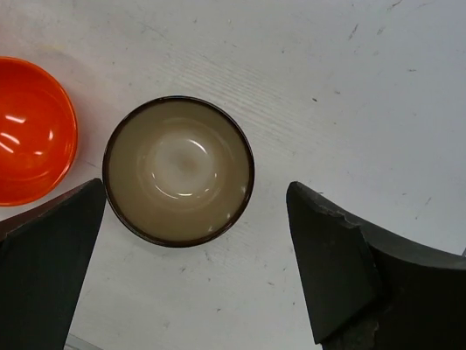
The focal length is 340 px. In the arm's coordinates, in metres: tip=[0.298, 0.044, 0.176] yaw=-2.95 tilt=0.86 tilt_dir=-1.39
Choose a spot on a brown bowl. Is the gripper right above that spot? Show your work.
Brown bowl: pixel (178, 170)
Going straight down, the gripper lands at: (200, 166)
Error right in the image ≈ -0.019 m
Error up in the image ≈ -0.003 m
Image right, in the arm's axes = (cos(yaw), sin(yaw)) = (cos(-2.95), sin(-2.95)) = (-0.982, -0.190)
Image up, in the arm's axes = (-sin(yaw), cos(yaw)) = (0.190, -0.982)
Move = error right × image right + error up × image up = -0.019 × (-0.982, -0.190) + (-0.003) × (0.190, -0.982) = (0.018, 0.007) m
New position = tip + move = (0.298, 0.044) + (0.018, 0.007) = (0.316, 0.051) m
Distance to move = √(0.018² + 0.007²) = 0.019 m
Lined up (within 0.02 m)? 0.019 < 0.02, so yes
